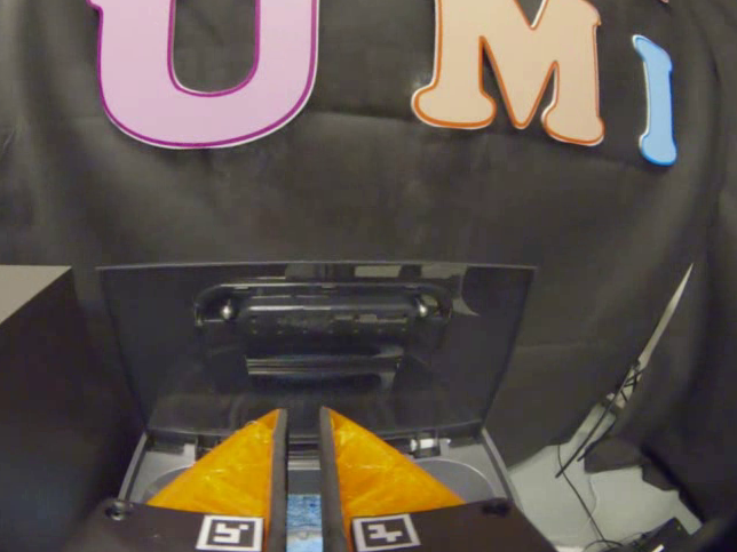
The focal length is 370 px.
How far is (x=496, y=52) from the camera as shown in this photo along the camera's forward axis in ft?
1.217

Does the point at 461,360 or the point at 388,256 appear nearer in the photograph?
the point at 461,360

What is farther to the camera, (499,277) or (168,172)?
(168,172)

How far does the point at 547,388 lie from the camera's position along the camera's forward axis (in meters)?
0.759

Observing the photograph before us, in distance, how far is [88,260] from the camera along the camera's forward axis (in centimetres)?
40.4

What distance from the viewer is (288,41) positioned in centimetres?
32.8

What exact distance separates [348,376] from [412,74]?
38.2 centimetres

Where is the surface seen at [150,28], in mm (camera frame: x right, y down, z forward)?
(-233, -328, 279)

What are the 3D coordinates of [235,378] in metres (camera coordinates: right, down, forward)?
(-0.121, 0.111, 0.321)

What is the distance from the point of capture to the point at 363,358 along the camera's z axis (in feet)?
1.082

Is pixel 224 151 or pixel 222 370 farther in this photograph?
pixel 224 151

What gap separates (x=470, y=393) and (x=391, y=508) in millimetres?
320

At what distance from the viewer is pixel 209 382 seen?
0.319m

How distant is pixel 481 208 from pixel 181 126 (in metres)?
0.396

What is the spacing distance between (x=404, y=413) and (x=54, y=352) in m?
0.332

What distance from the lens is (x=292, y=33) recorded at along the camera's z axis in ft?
1.059

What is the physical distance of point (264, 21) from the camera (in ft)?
1.006

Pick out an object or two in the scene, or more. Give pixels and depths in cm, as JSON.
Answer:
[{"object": "washing machine", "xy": [475, 473], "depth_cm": 33.7}]
